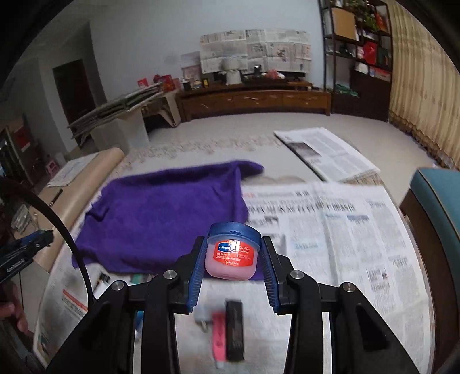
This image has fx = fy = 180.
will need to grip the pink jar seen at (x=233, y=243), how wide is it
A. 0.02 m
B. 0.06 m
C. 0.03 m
C.
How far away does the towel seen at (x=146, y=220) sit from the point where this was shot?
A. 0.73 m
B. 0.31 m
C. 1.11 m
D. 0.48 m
B.
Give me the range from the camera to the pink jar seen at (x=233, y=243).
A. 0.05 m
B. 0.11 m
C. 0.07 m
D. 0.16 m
B.
